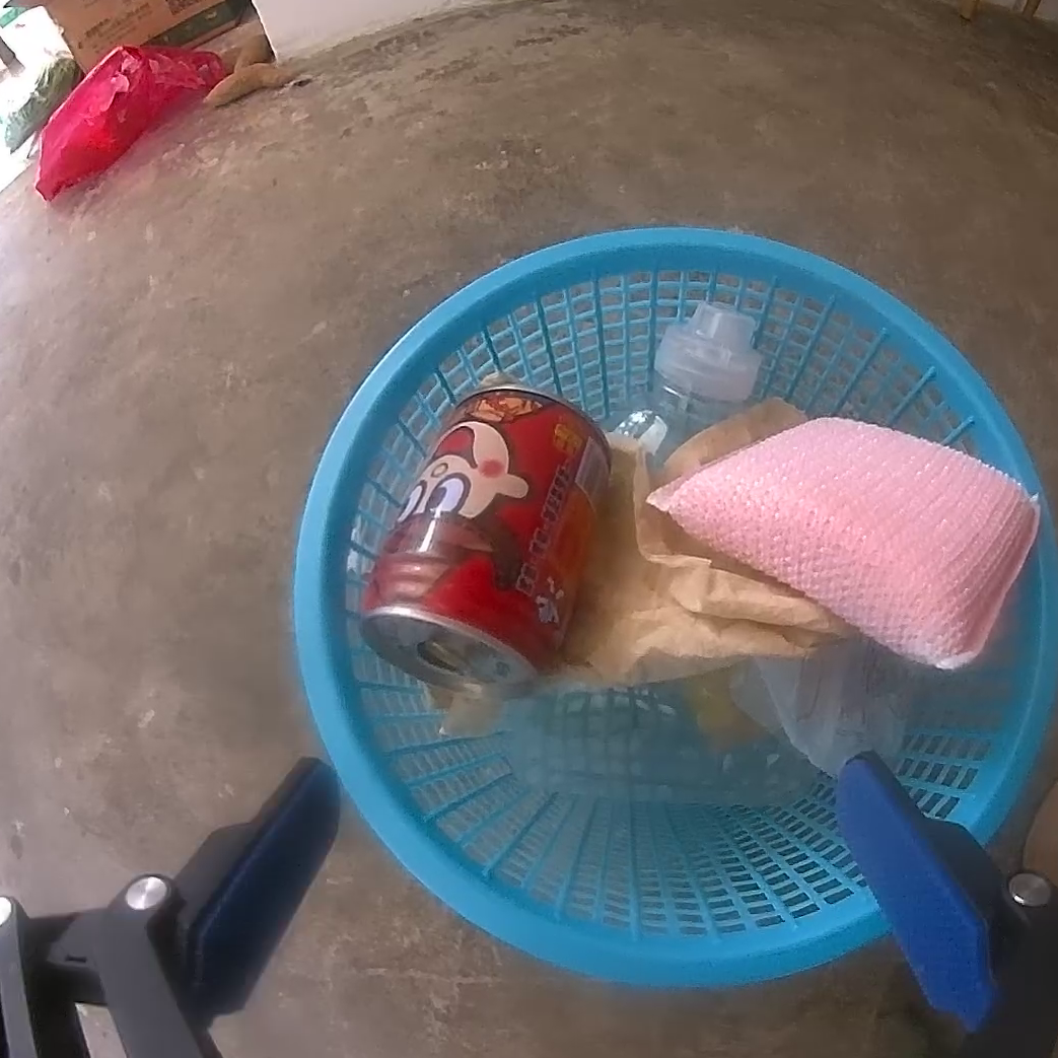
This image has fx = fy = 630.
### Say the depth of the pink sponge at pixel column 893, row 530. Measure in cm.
It's 15 centimeters away.

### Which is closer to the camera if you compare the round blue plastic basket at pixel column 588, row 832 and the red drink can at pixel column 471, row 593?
The red drink can, I think.

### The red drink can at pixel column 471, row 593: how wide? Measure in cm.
About 6 centimeters.

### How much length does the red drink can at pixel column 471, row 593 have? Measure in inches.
It measures roughly 4 inches.

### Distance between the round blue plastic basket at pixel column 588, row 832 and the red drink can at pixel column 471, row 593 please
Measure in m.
Straight line: 0.12 meters.

